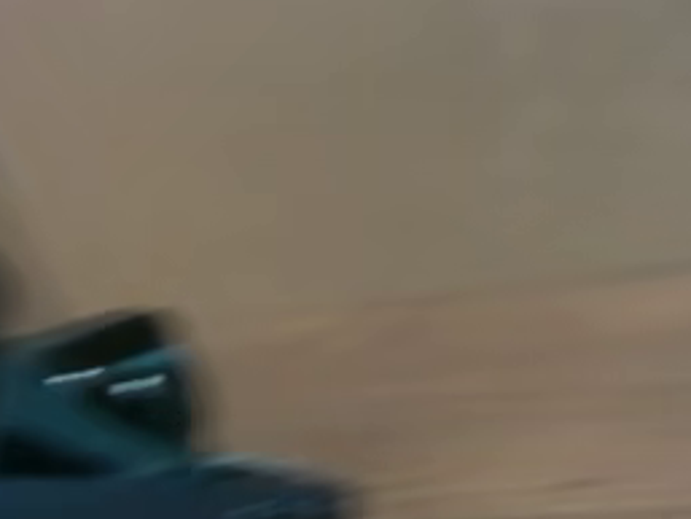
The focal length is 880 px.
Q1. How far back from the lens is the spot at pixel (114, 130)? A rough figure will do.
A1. about 92 centimetres

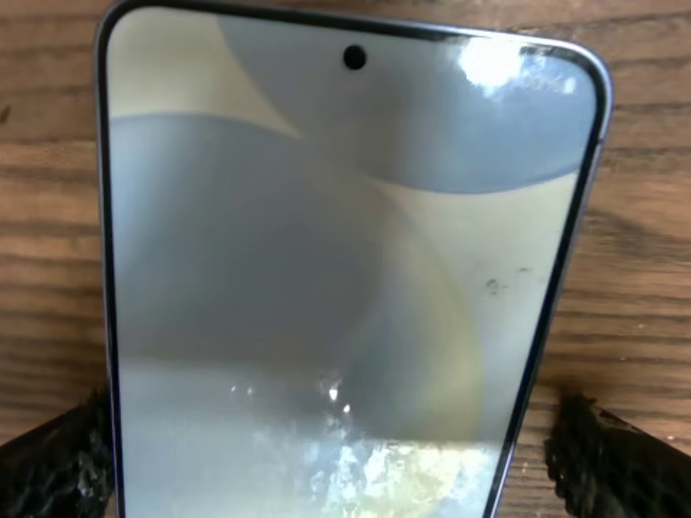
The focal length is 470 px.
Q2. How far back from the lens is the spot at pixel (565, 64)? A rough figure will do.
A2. about 7 centimetres

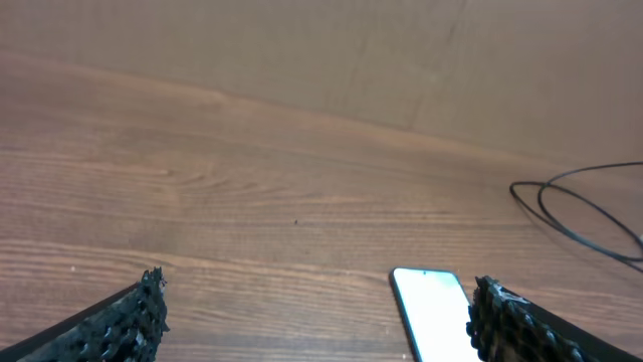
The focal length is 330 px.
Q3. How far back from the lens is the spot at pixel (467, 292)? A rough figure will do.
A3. about 34 centimetres

